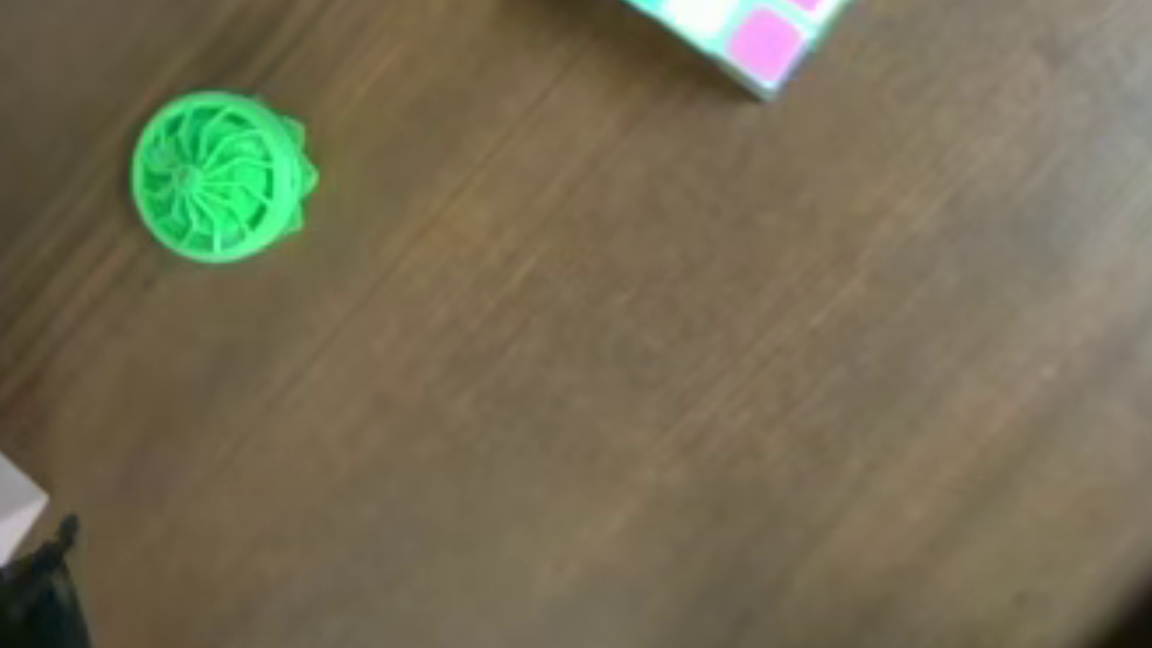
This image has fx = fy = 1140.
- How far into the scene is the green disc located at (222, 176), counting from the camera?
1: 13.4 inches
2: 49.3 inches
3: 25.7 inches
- 1
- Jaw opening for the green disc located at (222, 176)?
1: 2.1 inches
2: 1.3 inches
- 1
